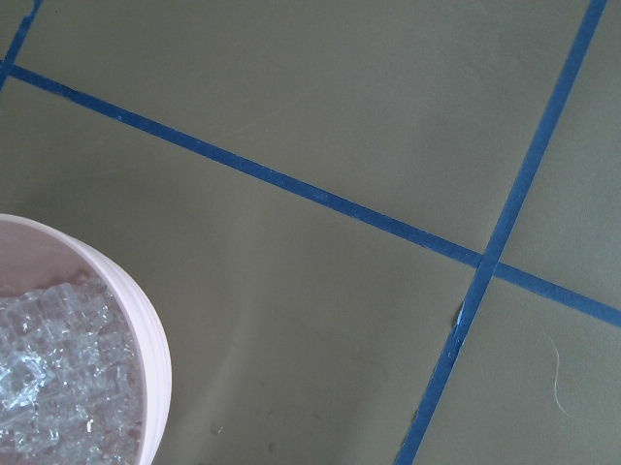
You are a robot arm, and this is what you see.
Compute the depth of the surface at <421, 84> in camera coordinates. Give it in centimetres. Answer in JSON. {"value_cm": 31.4}
Compute the depth of the surface at <91, 236> in camera coordinates. Give it in centimetres. Answer in JSON. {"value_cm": 33.7}
Compute the depth of the surface at <240, 29> in camera coordinates. Give it in centimetres. Answer in JSON. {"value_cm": 33.6}
